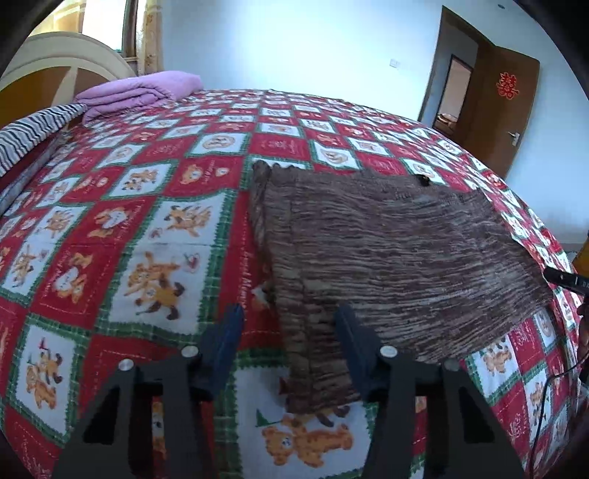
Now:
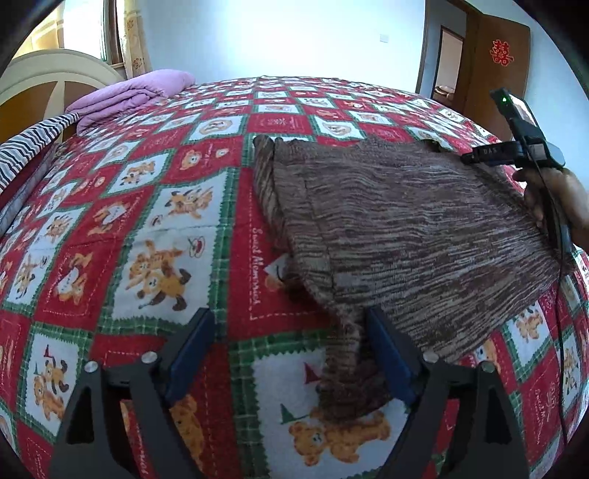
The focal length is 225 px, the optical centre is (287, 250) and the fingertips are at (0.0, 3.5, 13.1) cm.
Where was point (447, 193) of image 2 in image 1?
[424, 228]
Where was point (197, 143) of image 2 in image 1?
[199, 158]
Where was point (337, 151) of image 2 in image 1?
[328, 177]
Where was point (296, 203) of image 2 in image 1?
[279, 226]
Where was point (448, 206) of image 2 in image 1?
[425, 239]
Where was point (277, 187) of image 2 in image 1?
[266, 208]
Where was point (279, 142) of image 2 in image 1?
[276, 167]
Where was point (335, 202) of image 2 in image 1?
[312, 231]
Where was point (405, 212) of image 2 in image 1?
[380, 242]
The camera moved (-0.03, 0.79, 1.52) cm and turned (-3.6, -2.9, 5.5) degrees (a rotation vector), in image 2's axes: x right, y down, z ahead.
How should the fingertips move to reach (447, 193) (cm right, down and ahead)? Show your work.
In image 1: (424, 228)
Lens distortion: too large to triangulate
Estimated depth ≈ 17.1 cm
Right of the camera ≈ 15.4 cm
Down from the camera ≈ -5.5 cm
Offset = (right, down, depth) - fingertips = (15.4, -5.5, 17.1) - (0.0, 3.5, 13.1) = (15.4, -9.0, 4.0) cm
Would closing now pinch that exact spot? no
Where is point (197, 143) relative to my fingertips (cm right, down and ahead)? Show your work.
In image 1: (199, 158)
Lens distortion: too large to triangulate
Estimated depth ≈ 24.4 cm
Right of the camera ≈ -11.4 cm
Down from the camera ≈ -13.5 cm
Offset = (right, down, depth) - fingertips = (-11.4, -13.5, 24.4) - (0.0, 3.5, 13.1) = (-11.4, -17.0, 11.3) cm
Would closing now pinch that exact spot? no
